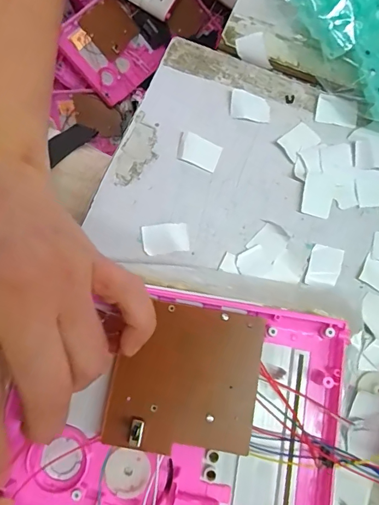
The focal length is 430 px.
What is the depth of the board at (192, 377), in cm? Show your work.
Edges: (192, 304), (167, 455)
Physical span ≈ 7.7 cm
Span in the image = √((192 − 167)² + (455 − 304)²) = 153 px
Distance from the camera = focal length × physical span ÷ span in the image = 430 × 7.7 ÷ 153 = 21.6 cm
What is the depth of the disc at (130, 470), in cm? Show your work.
Edges: (126, 448), (126, 499)
Physical span ≈ 2.5 cm
Span in the image = 499 − 448 = 51 px
Distance from the camera = focal length × physical span ÷ span in the image = 430 × 2.5 ÷ 51 = 21.1 cm
